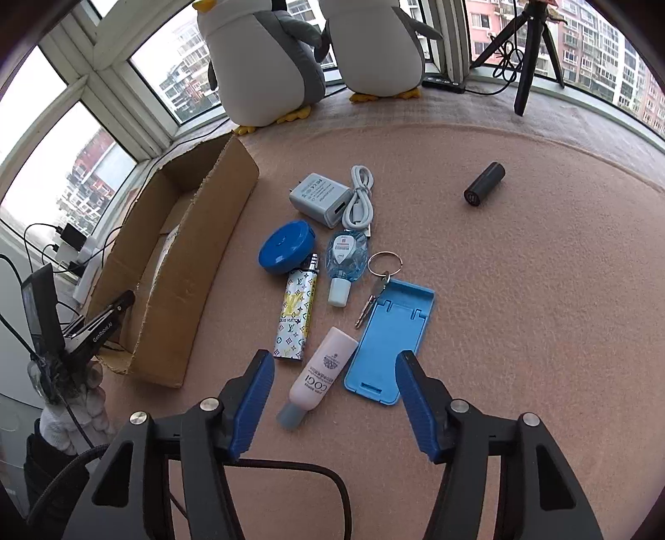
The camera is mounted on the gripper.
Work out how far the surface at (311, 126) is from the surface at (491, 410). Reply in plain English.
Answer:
A string stretched from the surface at (311, 126) to the surface at (491, 410) would measure 370 millimeters.
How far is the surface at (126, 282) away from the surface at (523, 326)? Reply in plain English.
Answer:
Measured point to point, the surface at (126, 282) and the surface at (523, 326) are 418 millimeters apart.
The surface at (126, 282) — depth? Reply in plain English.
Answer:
From where the picture was taken, the surface at (126, 282) is about 259 millimeters away.
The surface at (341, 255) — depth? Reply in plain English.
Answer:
By my estimate, the surface at (341, 255) is 178 millimeters from the camera.
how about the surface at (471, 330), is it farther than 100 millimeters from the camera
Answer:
Yes
